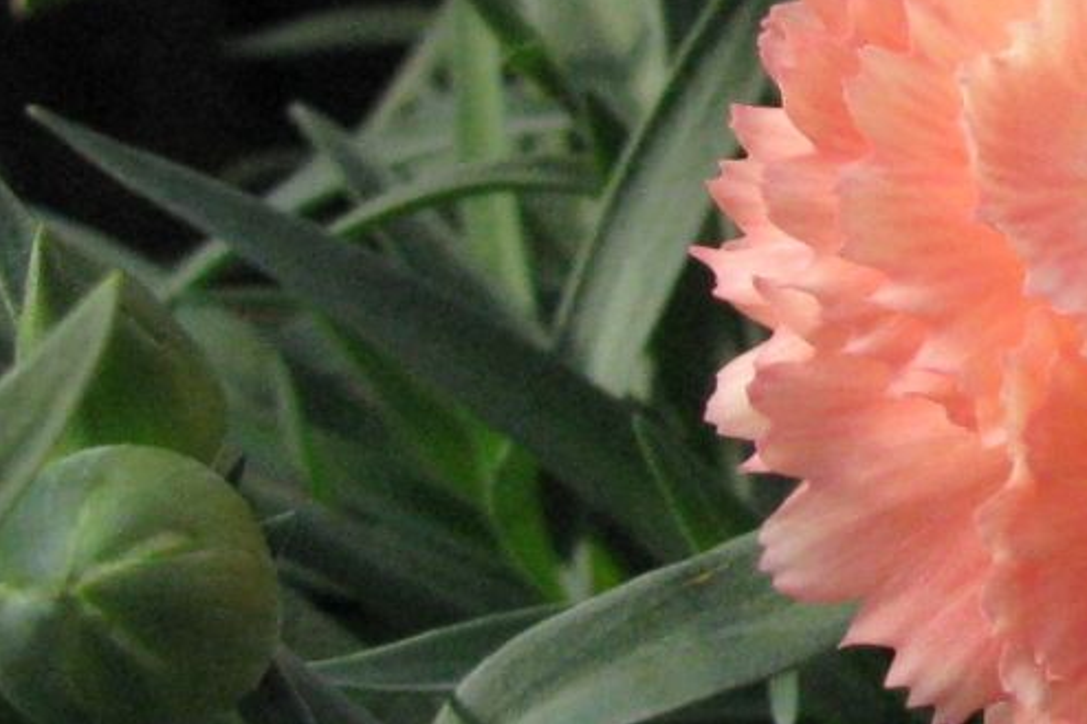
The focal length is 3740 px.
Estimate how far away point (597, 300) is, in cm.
17.8
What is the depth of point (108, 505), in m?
0.127
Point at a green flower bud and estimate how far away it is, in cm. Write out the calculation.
Pixel: (128, 599)
Edges: (5, 698), (243, 500)
Apparent size = sqrt((243 - 5)^2 + (698 - 500)^2) = 310 px
Real size ≈ 1.0 cm
Distance = focal length * real size / apparent size = 3740 * 1.0 / 310 = 12.1 cm
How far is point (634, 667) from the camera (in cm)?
14.6
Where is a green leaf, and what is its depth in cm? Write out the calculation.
Pixel: (414, 331)
Edges: (45, 113), (674, 538)
Apparent size = sqrt((674 - 45)^2 + (538 - 113)^2) = 759 px
Real size ≈ 3.4 cm
Distance = focal length * real size / apparent size = 3740 * 3.4 / 759 = 16.8 cm
